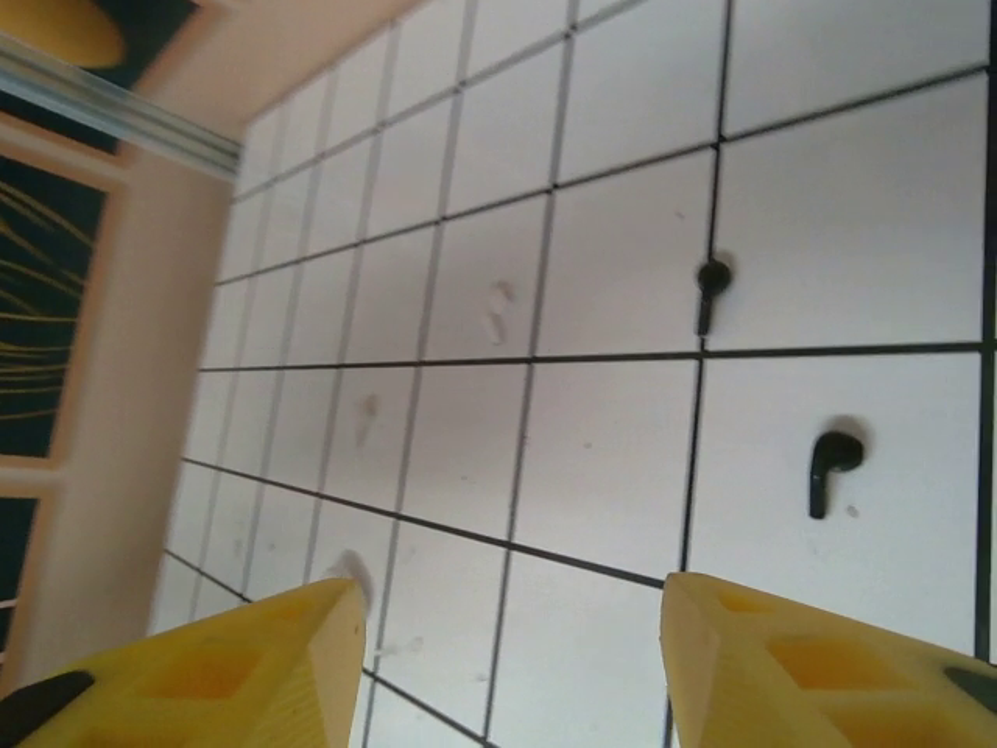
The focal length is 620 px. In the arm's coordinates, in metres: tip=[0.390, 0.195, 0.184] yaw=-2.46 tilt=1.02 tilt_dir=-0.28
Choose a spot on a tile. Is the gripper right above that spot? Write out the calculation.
Tile: at (628, 245)
Going straight down, the gripper lands at: (853, 585)
Gap right in the image ≈ -0.074 m
Gap up in the image ≈ 0.163 m
Image right, in the arm's axes = (cos(yaw), sin(yaw)) = (cos(-2.46), sin(-2.46)) = (-0.777, -0.630)
Image up, in the arm's axes = (-sin(yaw), cos(yaw)) = (0.630, -0.777)
Move = gap right * image right + gap up * image up = -0.074 * (-0.777, -0.630) + 0.163 * (0.630, -0.777) = (0.160, -0.080) m
New position = tip + move = (0.390, 0.195) + (0.160, -0.080) = (0.550, 0.115) m
Distance to move = sqrt(0.160^2 + (-0.080)^2) = 0.179 m
Lined up (within 0.02 m)? 0.179 >= 0.02, so no
